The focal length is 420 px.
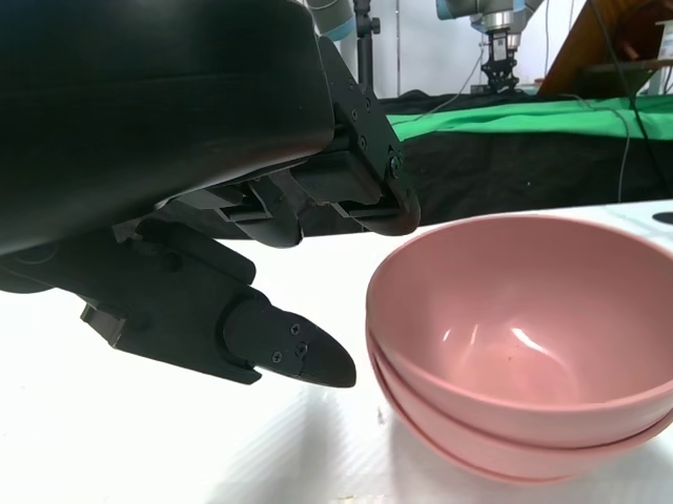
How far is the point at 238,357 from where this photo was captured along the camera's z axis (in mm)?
106

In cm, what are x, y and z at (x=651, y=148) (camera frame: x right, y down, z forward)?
(53.5, -18.0, 71.4)

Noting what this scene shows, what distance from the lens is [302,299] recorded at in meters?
0.36

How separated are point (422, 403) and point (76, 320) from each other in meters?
0.33

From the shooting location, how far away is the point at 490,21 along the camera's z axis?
106.5 centimetres

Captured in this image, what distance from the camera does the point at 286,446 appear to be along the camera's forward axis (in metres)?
0.21

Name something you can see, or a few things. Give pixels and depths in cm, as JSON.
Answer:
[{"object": "stacked bowls", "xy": [526, 336], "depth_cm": 19.9}]

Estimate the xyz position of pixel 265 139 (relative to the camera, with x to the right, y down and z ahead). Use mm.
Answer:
(-14, -20, 74)

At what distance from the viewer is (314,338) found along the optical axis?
0.13 m

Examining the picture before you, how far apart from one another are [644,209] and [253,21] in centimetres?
60.6

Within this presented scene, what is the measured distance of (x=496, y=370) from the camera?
0.625 feet

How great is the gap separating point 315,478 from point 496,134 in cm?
68.1

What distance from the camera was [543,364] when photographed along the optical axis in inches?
7.34

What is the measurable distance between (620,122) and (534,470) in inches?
30.40

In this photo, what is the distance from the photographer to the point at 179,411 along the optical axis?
0.24 meters

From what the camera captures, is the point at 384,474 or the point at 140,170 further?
the point at 384,474

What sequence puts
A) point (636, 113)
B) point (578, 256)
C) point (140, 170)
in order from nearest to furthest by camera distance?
1. point (140, 170)
2. point (578, 256)
3. point (636, 113)

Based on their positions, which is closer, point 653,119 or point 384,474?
point 384,474
